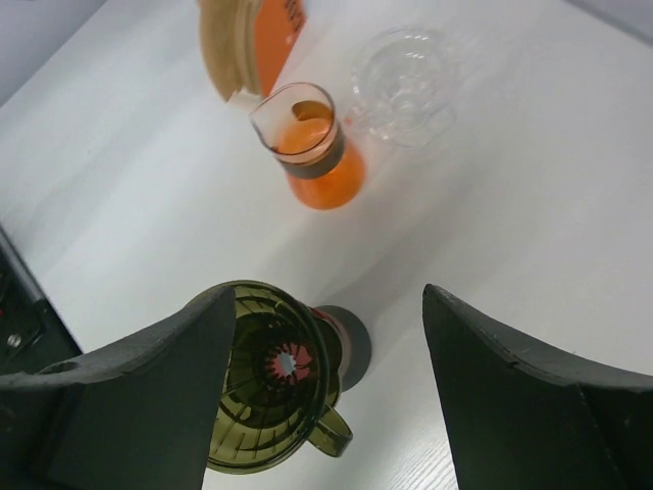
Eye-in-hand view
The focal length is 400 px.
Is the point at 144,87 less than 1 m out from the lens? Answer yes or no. yes
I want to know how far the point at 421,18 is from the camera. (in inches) 19.4 in
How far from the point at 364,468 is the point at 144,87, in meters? 0.566 m
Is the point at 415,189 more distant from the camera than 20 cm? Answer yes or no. yes
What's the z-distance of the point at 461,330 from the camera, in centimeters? 10.5 cm
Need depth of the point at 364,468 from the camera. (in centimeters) 38.9 cm
